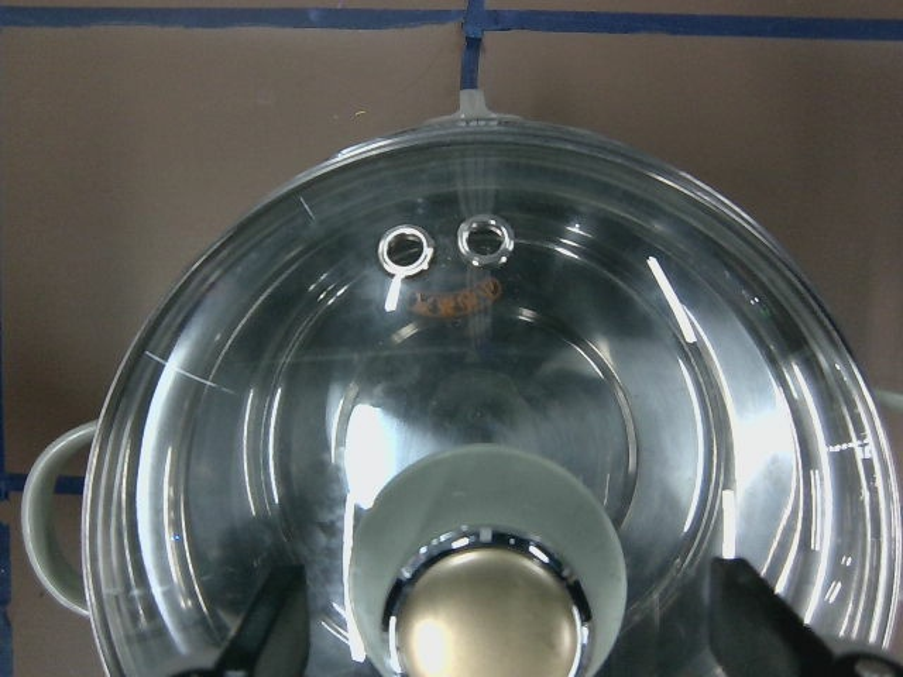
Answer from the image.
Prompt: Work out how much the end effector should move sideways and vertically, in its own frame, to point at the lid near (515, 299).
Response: right: 1.3 centimeters, then up: 6.4 centimeters

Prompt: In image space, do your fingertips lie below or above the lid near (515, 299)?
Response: below

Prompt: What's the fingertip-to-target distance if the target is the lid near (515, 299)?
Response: 14.0 centimeters

